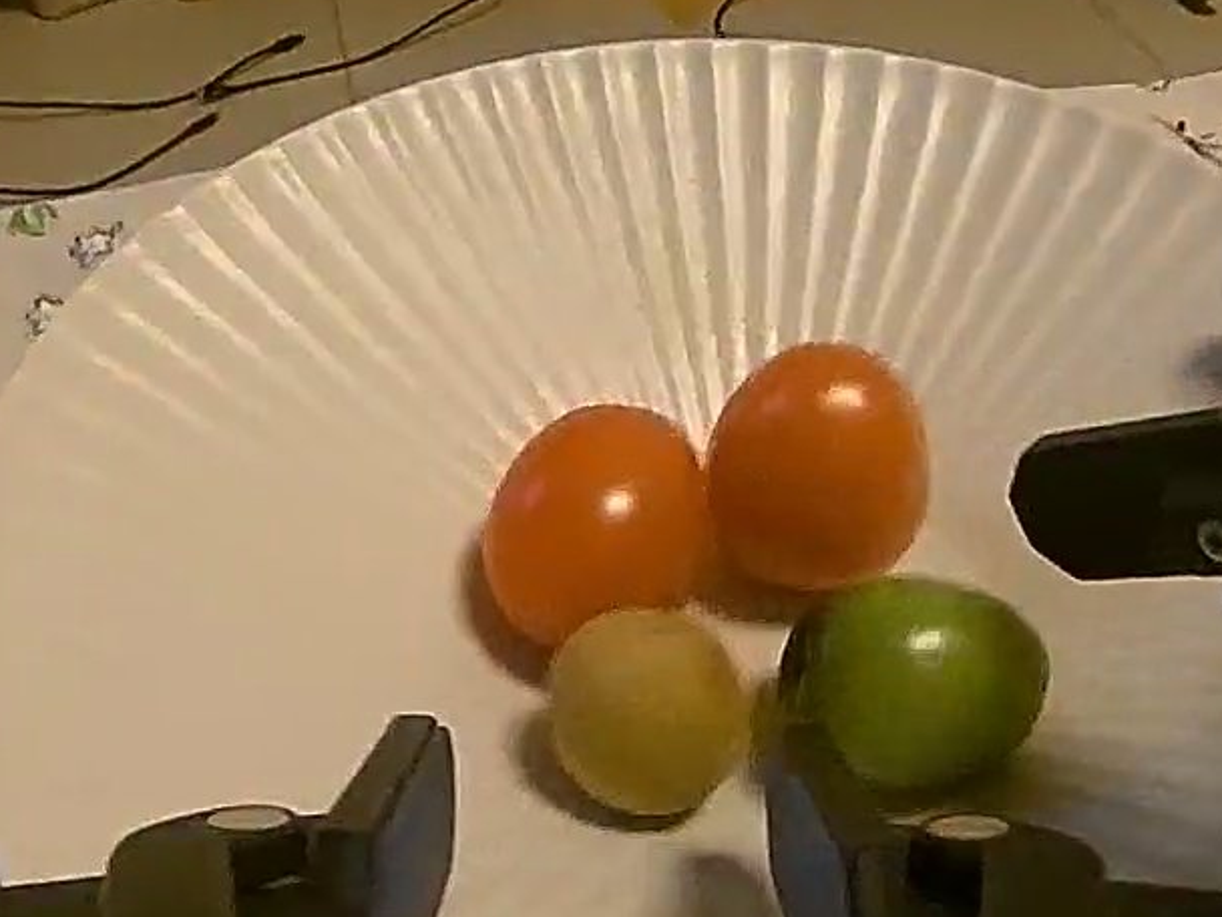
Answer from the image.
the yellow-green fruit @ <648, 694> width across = 2.4 centimetres
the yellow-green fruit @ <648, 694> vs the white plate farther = the white plate
